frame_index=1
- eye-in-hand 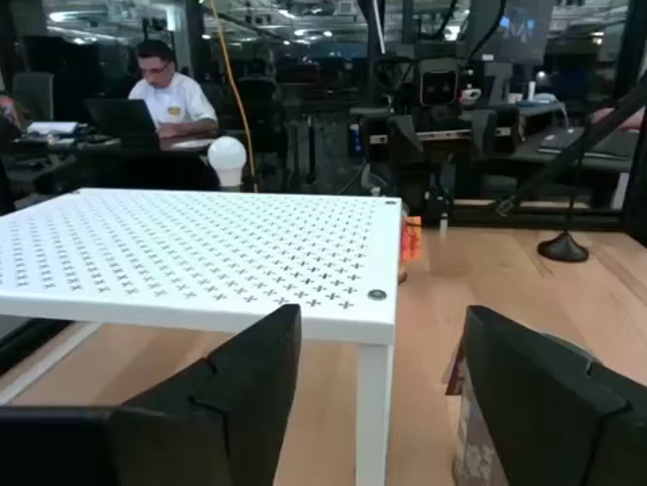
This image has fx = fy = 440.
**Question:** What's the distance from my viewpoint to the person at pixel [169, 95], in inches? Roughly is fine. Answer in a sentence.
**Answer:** The distance from the camera to the person at pixel [169, 95] is 107 inches.

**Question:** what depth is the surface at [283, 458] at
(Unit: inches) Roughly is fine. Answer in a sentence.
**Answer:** The surface at [283, 458] appears at a camera distance of 12 inches.

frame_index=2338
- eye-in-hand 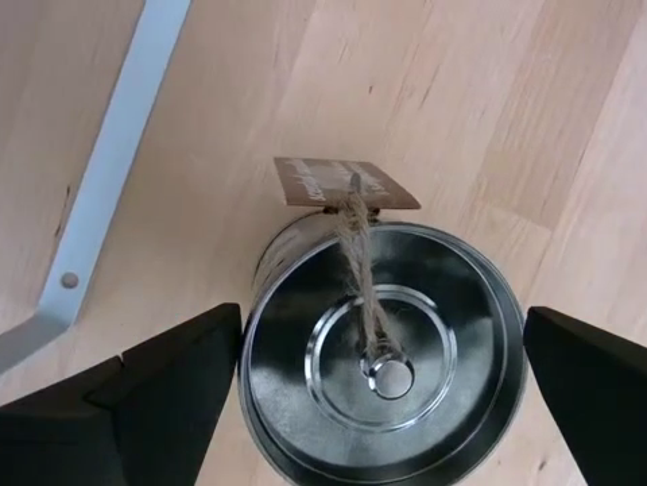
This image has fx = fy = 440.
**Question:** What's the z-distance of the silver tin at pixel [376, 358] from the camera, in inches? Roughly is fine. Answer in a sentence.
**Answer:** In this image, the depth of the silver tin at pixel [376, 358] is roughly 4 inches.

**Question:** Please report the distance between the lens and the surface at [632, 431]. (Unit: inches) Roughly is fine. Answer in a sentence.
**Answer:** The distance between the lens and the surface at [632, 431] is 3 inches.

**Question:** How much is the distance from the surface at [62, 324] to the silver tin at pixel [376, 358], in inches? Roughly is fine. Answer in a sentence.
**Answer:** Measured point to point, the surface at [62, 324] and the silver tin at pixel [376, 358] are 6 inches apart.

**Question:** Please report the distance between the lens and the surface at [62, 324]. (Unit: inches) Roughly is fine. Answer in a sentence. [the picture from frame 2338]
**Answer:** The surface at [62, 324] lies at roughly 7 inches from the camera.

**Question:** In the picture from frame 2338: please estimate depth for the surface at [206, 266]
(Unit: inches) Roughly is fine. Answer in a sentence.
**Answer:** Looking through the camera, the surface at [206, 266] is about 8 inches away.

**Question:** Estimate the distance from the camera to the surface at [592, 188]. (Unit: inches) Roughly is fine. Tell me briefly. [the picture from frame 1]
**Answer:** The surface at [592, 188] sits 37 inches from the camera.

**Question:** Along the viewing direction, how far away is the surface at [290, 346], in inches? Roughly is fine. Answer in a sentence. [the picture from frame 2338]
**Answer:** The z-distance from the camera to the surface at [290, 346] is 4 inches.

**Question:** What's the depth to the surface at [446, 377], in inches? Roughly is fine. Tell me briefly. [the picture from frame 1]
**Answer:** The surface at [446, 377] sits 15 inches from the camera.

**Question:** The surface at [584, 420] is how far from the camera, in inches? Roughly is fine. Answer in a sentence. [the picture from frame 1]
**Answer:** From where the picture was taken, the surface at [584, 420] is about 2 inches away.

